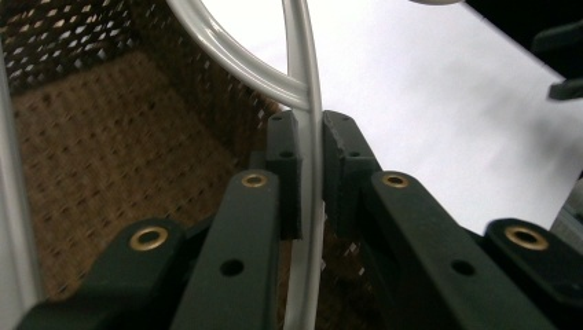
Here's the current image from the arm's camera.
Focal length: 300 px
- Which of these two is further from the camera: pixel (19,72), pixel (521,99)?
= pixel (521,99)
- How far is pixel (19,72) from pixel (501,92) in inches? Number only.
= 23
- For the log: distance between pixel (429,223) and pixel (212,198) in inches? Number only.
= 9
